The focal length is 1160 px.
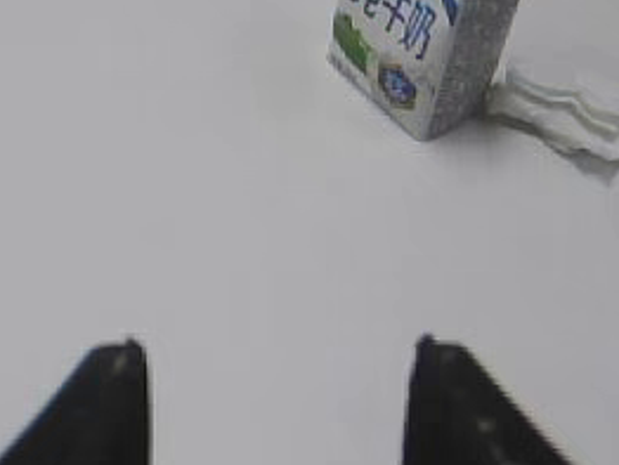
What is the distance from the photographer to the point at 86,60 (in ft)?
1.641

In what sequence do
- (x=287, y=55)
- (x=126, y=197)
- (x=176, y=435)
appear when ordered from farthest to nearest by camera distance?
(x=287, y=55)
(x=126, y=197)
(x=176, y=435)

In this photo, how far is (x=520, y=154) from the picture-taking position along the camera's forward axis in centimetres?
49.4

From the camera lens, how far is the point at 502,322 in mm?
438

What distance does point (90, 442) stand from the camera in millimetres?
96

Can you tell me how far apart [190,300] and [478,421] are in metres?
0.330

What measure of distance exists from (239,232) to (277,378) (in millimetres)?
66

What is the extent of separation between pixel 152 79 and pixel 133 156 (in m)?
0.047

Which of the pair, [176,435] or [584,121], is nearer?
[176,435]

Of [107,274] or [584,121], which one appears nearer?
[107,274]

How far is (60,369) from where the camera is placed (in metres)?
0.402

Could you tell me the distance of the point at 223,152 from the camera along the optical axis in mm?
474

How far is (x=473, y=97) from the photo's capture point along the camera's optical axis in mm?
491

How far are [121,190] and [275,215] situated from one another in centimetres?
6.2

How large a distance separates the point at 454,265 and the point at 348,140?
0.074 m

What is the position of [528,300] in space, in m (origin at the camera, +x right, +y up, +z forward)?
(0.082, -0.025, 0.446)

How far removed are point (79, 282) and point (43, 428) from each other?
33.2cm

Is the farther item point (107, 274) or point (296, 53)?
point (296, 53)

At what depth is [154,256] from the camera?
0.437 meters

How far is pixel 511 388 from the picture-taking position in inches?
16.57

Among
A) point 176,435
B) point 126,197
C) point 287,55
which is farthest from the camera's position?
point 287,55

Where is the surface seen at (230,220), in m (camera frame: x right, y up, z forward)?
(-0.031, 0.005, 0.453)

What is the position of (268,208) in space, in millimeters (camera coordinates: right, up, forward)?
(-16, 9, 458)
